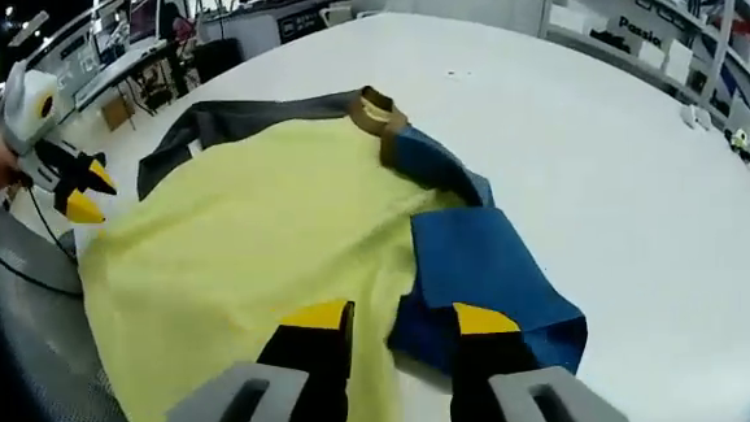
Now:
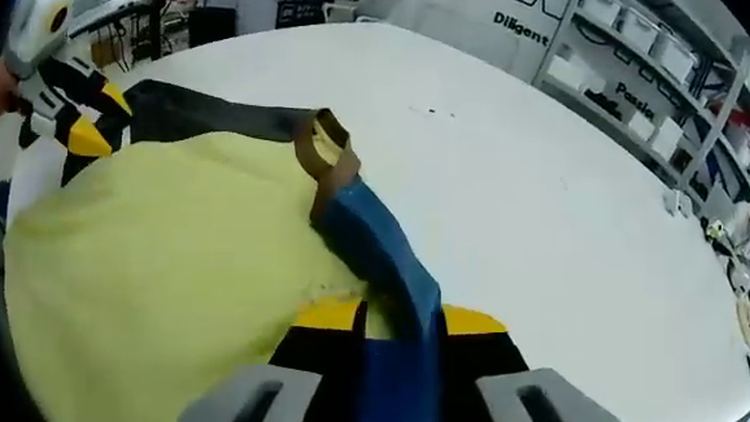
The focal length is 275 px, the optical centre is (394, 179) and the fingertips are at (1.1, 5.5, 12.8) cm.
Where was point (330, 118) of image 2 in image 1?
[372, 92]
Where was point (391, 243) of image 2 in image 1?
[446, 154]
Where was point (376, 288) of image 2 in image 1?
[447, 189]
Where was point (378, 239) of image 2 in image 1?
[440, 152]
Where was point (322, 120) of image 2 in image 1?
[366, 95]
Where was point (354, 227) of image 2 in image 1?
[417, 151]
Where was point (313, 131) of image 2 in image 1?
[362, 105]
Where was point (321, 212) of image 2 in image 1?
[388, 150]
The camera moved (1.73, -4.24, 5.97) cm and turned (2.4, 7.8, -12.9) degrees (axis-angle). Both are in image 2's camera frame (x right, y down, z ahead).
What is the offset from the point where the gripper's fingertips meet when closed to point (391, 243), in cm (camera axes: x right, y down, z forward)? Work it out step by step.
Same point in image 1: (446, 154)
Lens distortion: small
Corrected for the turn = (446, 154) rotated by (-2.4, -7.8, 12.9) degrees = (411, 174)
Shift in y = 174 - 243 = -69 px
Pixels from centre = 174 - 179 = -5 px
Depth = (focal length · move down - pixels from centre · move ahead) / shift = (275 · (-4.24) - (-5) · 5.97) / (-69) = (-1166 - (-29.85)) / (-69) = -1136.15 / (-69) = 16.5 cm
Right of the camera = (x - centre x) · depth / focal length = (391 - 394) · 16.5 / 275 = -0.2 cm
Down from the camera = (y - centre y) · depth / focal length = (243 - 179) · 16.5 / 275 = 3.8 cm
Offset = (right, down, depth) - fingertips = (-0.2, 3.8, 16.5) - (1.1, 5.5, 12.8) = (-1.3, -1.7, 3.7) cm
Between the fingers? no
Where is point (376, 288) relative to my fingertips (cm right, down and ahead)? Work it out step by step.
Same point in image 1: (447, 189)
Lens distortion: too large to triangulate
Depth ≈ 15.9 cm
Right of the camera ≈ -1.1 cm
Down from the camera ≈ 6.7 cm
Offset = (right, down, depth) - fingertips = (-1.1, 6.7, 15.9) - (1.1, 5.5, 12.8) = (-2.2, 1.2, 3.1) cm
Between the fingers? no
